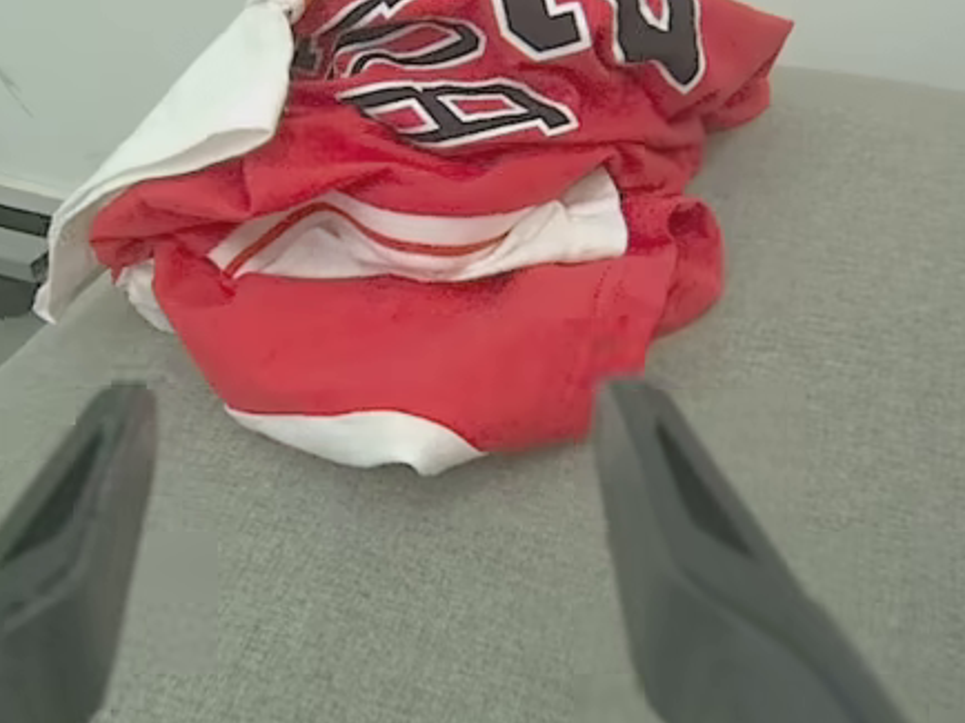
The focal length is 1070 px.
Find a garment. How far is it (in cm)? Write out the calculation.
Pixel: (394, 216)
Edges: (194, 64), (698, 313)
Apparent size = √((698 - 194)² + (313 - 64)²) = 562 px
Real size ≈ 17.6 cm
Distance from the camera = focal length · real size / apparent size = 1070 · 17.6 / 562 = 33.5 cm
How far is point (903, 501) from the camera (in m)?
0.28
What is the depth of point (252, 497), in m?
0.31
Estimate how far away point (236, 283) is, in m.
0.34
